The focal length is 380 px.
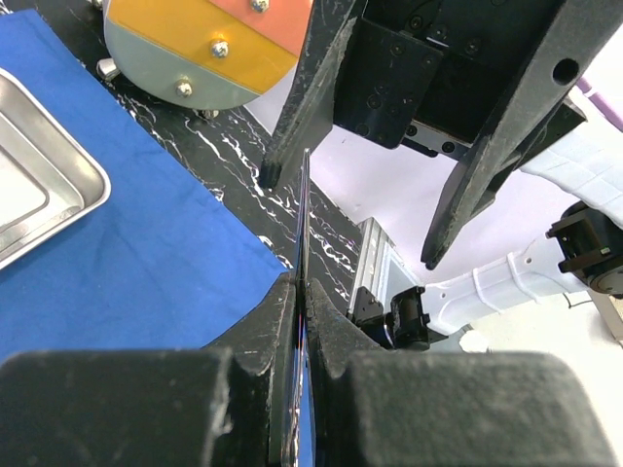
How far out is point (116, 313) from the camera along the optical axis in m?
0.365

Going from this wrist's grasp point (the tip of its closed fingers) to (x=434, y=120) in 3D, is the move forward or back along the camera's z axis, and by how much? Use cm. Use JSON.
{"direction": "forward", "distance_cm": 2.9}

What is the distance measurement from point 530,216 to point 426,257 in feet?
2.393

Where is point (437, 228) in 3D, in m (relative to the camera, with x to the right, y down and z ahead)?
(0.045, -0.003, 0.128)

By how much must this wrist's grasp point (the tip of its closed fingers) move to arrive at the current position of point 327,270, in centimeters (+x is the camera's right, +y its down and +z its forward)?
(4.1, 4.1, 50.8)

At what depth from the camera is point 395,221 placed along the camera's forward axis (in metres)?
0.845

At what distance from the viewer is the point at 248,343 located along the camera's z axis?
81mm

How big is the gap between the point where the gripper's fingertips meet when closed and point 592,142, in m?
0.261

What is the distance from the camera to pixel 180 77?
1.577 feet

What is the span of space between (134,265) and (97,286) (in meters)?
0.045

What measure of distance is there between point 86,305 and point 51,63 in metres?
0.279

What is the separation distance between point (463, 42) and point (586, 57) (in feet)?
0.149

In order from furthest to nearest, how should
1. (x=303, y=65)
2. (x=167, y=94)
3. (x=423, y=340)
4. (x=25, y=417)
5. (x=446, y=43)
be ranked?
(x=423, y=340) → (x=167, y=94) → (x=446, y=43) → (x=303, y=65) → (x=25, y=417)

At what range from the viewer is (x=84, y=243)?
37.1 cm

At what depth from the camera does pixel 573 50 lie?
0.124m

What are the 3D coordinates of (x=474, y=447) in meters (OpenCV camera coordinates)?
(0.013, 0.016, 0.029)

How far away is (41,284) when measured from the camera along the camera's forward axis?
1.080ft

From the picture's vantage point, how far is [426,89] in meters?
0.167

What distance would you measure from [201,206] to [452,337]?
2.333 feet

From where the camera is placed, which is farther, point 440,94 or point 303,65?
point 440,94

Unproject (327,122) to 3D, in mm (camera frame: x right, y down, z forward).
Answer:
(10, -50, 168)

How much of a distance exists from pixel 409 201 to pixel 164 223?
1.741 feet

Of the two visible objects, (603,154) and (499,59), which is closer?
(499,59)

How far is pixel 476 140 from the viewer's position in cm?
13.8

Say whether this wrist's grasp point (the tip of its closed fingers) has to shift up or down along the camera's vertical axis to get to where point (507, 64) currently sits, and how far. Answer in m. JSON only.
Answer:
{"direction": "up", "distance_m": 0.087}

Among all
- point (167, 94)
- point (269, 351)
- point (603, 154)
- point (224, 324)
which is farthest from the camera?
point (167, 94)

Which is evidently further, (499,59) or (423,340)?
(423,340)
